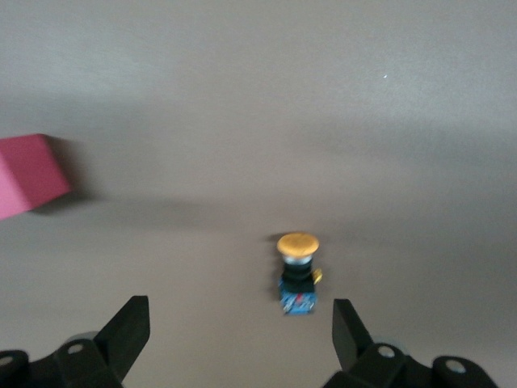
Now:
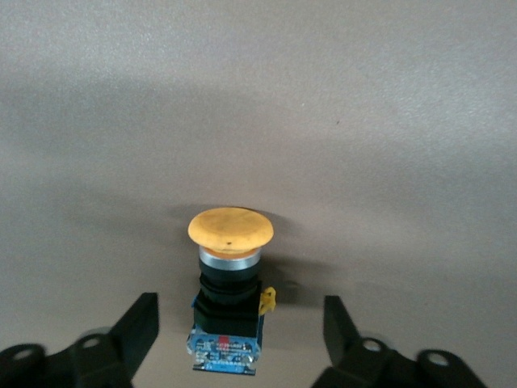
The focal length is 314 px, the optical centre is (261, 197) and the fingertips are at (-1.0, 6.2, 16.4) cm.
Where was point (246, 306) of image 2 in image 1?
[308, 279]
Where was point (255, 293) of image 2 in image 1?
[311, 273]
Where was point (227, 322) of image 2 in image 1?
[299, 288]
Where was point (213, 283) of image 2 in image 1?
[291, 270]
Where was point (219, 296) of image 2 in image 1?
[294, 275]
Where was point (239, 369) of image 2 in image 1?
[306, 311]
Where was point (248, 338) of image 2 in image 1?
[311, 293]
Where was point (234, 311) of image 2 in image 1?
[302, 282]
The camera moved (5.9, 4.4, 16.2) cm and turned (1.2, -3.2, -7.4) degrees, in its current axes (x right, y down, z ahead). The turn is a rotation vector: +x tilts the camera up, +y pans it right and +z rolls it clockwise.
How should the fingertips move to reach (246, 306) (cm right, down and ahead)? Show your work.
Same point in image 1: (308, 279)
Lens distortion: small
Without the rotation = (308, 279) rotated by (-1.2, 3.2, 7.4) degrees = (315, 293)
Parallax in x = 315 - 246 = 69 px
Pixels from centre = 315 - 261 = 54 px
Depth = (focal length · move right - pixels from centre · move ahead) / parallax = (314 · 5.9 - 54 · 16.2) / 69 = (1852.6 - 874.8) / 69 = 977.8 / 69 = 14.2 cm
Right of the camera = (x - centre x) · depth / focal length = (246 - 261) · 14.2 / 314 = -0.7 cm
Down from the camera = (y - centre y) · depth / focal length = (306 - 197) · 14.2 / 314 = 4.9 cm
From the fingertips = (right, down, depth) - fingertips = (-0.7, 4.9, 14.2) - (-1.0, 6.2, 16.4) = (0.3, -1.3, -2.2) cm
Between the fingers? maybe
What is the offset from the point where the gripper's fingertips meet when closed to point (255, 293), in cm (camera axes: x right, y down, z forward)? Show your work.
Same point in image 1: (311, 273)
Lens distortion: small
Without the rotation = (311, 273) rotated by (-1.2, 3.2, 7.4) degrees = (319, 288)
Parallax in x = 319 - 255 = 64 px
Pixels from centre = 319 - 261 = 58 px
Depth = (focal length · move right - pixels from centre · move ahead) / parallax = (314 · 5.9 - 58 · 16.2) / 64 = (1852.6 - 939.6) / 64 = 913 / 64 = 14.3 cm
Right of the camera = (x - centre x) · depth / focal length = (255 - 261) · 14.3 / 314 = -0.3 cm
Down from the camera = (y - centre y) · depth / focal length = (293 - 197) · 14.3 / 314 = 4.4 cm
From the fingertips = (right, down, depth) - fingertips = (-0.3, 4.4, 14.3) - (-1.0, 6.2, 16.4) = (0.7, -1.8, -2.1) cm
Between the fingers? no
